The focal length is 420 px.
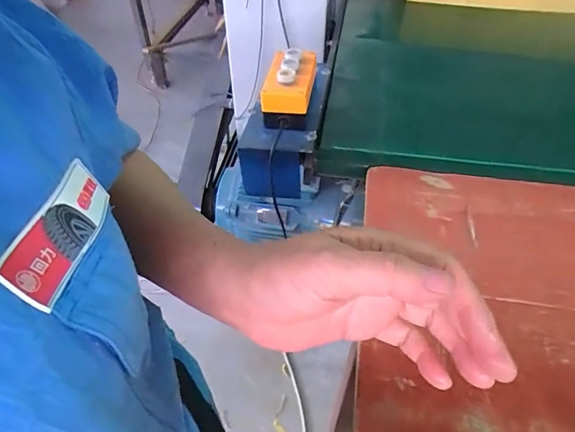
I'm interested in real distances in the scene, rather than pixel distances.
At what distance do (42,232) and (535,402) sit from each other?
1.455 feet

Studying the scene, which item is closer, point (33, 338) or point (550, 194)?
point (33, 338)

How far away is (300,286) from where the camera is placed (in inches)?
8.28

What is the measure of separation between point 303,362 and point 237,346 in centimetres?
20.8

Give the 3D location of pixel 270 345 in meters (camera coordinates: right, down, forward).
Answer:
(-0.010, 0.077, 0.251)

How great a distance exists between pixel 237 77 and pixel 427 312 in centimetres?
118.4

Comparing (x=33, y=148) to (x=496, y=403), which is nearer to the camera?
(x=33, y=148)

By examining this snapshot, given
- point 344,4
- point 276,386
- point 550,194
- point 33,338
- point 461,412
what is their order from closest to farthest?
point 33,338 < point 461,412 < point 550,194 < point 344,4 < point 276,386

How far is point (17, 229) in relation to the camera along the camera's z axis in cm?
17.3

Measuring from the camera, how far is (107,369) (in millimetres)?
187

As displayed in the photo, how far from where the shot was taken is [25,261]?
0.17m

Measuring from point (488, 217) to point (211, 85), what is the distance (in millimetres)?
1077

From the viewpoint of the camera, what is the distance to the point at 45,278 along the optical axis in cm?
17.5

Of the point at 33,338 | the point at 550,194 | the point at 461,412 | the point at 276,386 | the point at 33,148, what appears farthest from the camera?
the point at 276,386

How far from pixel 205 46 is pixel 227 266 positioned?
2.02 meters

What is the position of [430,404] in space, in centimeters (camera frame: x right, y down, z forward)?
(13.4, 17.7, 39.9)

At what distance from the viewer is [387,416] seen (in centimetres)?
39.2

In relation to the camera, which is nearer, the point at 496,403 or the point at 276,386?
the point at 496,403

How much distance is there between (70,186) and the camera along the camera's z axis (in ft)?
0.65

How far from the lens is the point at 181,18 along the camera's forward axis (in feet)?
8.30

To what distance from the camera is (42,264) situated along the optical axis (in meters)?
0.18

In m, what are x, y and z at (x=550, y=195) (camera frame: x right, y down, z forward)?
(0.380, -0.030, 0.613)

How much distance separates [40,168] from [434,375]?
0.754ft
